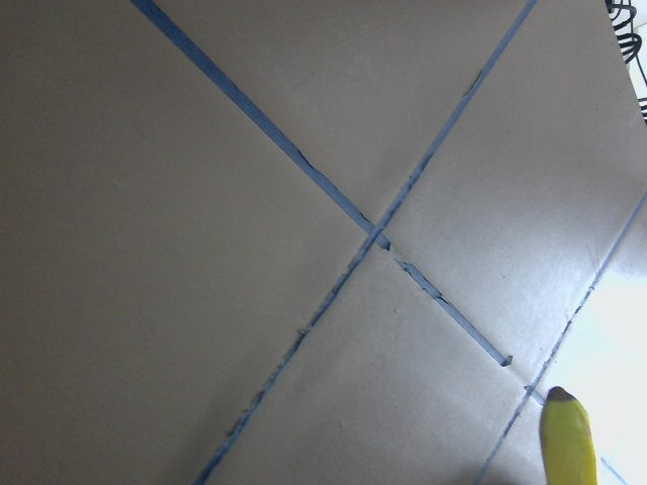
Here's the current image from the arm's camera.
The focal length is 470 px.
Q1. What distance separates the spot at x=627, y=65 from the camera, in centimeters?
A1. approximately 63.7cm

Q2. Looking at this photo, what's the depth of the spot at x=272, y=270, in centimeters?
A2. approximately 38.0cm

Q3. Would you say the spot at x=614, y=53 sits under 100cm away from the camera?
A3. yes

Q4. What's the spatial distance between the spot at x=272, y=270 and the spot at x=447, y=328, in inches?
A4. approximately 9.4in

